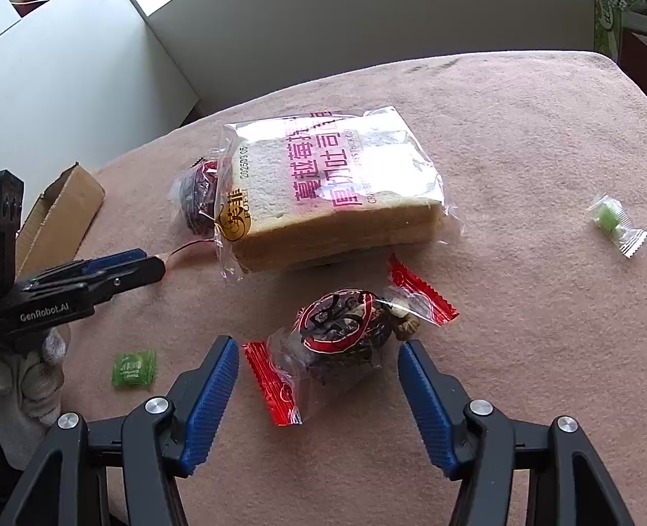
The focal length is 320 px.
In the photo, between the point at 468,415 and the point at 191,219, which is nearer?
the point at 468,415

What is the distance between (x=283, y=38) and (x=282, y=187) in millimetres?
704

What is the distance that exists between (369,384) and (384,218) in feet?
0.247

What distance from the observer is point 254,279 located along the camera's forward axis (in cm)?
18.9

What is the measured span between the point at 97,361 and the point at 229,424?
0.486ft

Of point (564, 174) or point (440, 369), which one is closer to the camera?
point (440, 369)

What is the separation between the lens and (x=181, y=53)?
0.667 meters

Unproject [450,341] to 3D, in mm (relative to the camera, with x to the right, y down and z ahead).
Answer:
(56, 35, 131)

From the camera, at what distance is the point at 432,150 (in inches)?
7.75

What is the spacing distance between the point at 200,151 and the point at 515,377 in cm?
33.9

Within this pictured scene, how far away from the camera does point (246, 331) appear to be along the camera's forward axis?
17.2 centimetres

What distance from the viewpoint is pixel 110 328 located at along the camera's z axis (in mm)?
217

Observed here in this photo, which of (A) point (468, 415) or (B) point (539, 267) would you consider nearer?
(A) point (468, 415)

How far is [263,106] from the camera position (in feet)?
1.037

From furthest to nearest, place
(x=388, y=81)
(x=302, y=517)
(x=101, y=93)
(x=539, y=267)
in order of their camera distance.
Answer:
1. (x=101, y=93)
2. (x=388, y=81)
3. (x=539, y=267)
4. (x=302, y=517)

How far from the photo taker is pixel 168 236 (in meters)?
0.251

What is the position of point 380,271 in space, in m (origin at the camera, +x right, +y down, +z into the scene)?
(0.029, 0.004, 0.162)

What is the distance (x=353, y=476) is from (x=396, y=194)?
0.416 ft

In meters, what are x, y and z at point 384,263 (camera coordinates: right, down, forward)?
(0.032, 0.000, 0.164)

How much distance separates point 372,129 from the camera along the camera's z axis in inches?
6.44

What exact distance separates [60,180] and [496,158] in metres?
0.543

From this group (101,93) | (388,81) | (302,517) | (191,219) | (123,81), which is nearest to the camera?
(302,517)

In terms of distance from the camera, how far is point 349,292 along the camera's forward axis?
4.88 inches
